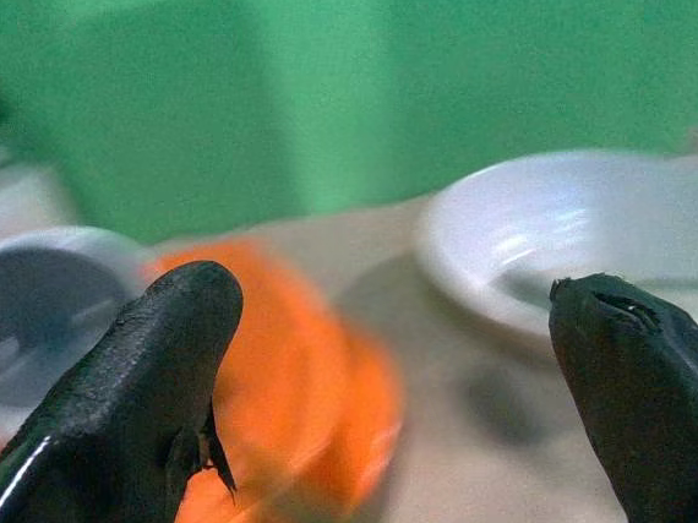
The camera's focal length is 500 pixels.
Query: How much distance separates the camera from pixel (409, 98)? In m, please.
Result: It's 0.355 m away.
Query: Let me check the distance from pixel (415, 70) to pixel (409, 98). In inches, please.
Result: It's about 0.8 in.
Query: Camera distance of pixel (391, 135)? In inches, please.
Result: Approximately 14.5 in.
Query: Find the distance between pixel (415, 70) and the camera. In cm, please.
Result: Roughly 34.4 cm.
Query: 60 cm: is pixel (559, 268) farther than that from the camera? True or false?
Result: False
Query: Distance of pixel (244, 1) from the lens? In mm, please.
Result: Maybe 321 mm.
